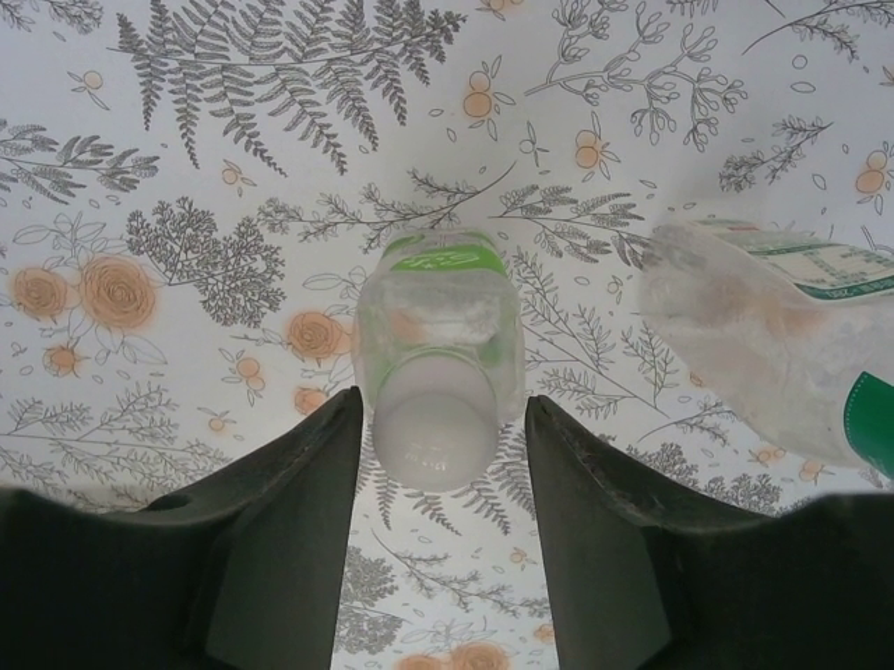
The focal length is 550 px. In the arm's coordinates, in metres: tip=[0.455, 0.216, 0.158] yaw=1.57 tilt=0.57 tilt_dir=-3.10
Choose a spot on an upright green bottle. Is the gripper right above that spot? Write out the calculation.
Upright green bottle: pixel (442, 300)
Where the gripper would land: (443, 403)
Error right in the image ~ -0.001 m
Error up in the image ~ 0.023 m
Image right, in the arm's axes = (cos(yaw), sin(yaw)) = (cos(1.57), sin(1.57)) = (0.001, 1.000)
Image up, in the arm's axes = (-sin(yaw), cos(yaw)) = (-1.000, 0.001)
Move = error right * image right + error up * image up = -0.001 * (0.001, 1.000) + 0.023 * (-1.000, 0.001) = (-0.023, -0.001) m
Target = tip + move = (0.455, 0.216) + (-0.023, -0.001) = (0.432, 0.215) m
Distance to move = sqrt((-0.023)**2 + (-0.001)**2) = 0.023 m
Lined up (within 0.02 m)? 0.023 >= 0.02, so no
